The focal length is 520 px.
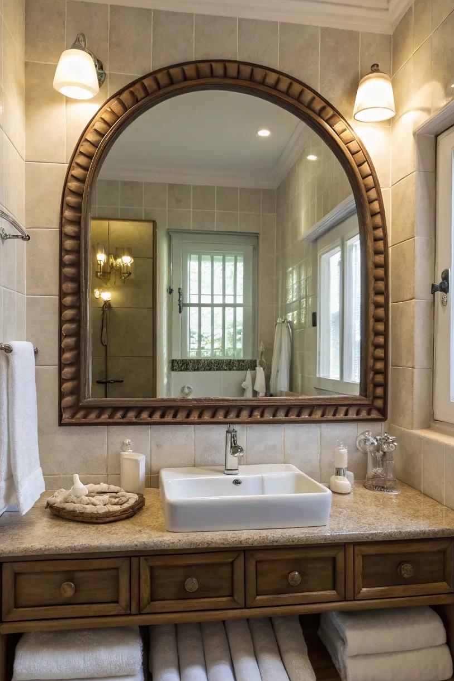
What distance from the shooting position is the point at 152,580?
1.35 meters

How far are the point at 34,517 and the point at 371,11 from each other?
2.11 meters

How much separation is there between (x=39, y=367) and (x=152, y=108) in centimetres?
100

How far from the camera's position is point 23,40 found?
5.95 feet

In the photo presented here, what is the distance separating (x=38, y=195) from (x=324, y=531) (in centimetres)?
144

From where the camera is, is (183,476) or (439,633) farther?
(183,476)

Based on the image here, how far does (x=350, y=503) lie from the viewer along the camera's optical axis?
1.65m

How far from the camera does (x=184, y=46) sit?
191 centimetres

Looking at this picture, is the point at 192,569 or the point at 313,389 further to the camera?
the point at 313,389

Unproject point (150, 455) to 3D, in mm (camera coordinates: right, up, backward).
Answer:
(-275, -413, -1839)

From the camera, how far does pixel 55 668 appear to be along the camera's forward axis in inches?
50.9

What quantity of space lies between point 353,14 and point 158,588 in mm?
2069

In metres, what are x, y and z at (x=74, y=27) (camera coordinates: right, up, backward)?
(-0.53, 1.08, -1.85)

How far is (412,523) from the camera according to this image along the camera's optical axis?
145 cm

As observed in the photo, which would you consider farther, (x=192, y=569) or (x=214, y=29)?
(x=214, y=29)

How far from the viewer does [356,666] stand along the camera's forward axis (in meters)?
1.41

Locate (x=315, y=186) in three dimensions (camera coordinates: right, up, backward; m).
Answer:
(0.33, 0.57, -1.95)

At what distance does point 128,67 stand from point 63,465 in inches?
55.8

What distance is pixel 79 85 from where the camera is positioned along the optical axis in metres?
1.68

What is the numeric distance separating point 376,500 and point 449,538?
0.86 feet

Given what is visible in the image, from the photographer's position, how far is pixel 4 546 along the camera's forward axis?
4.27 feet
